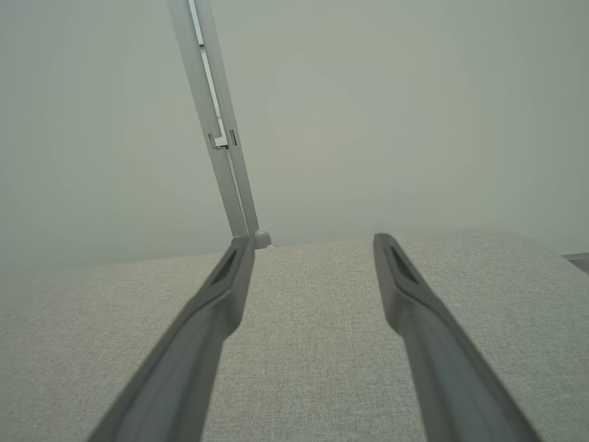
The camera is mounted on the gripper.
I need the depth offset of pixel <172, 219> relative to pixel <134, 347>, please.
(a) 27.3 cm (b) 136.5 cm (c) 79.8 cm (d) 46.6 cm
d
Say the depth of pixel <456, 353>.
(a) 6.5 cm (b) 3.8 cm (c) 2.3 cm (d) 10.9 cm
a
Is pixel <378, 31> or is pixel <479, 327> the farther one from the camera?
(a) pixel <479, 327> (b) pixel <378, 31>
b
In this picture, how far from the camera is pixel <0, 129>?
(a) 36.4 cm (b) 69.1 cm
b
